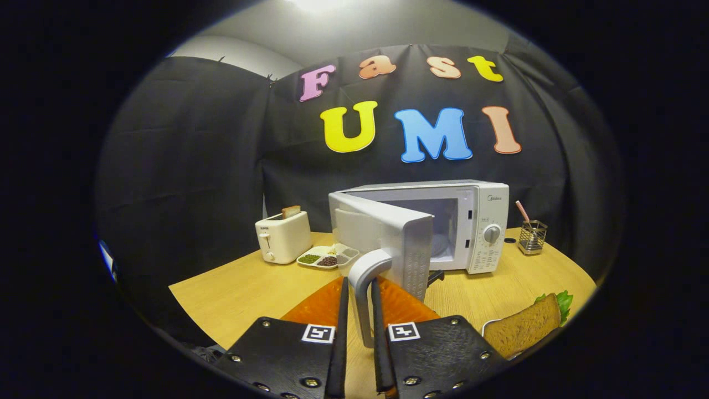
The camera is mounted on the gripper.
How far from the camera would you say the toaster near [282, 237] is?
=> 52.5 cm
checking depth order, the surface at [414, 168] or the divided tray near [327, 257] nearer the camera?
=> the divided tray near [327, 257]
Which is further into the scene, the microwave door handle near [363, 288] or the surface at [249, 113]?
=> the surface at [249, 113]
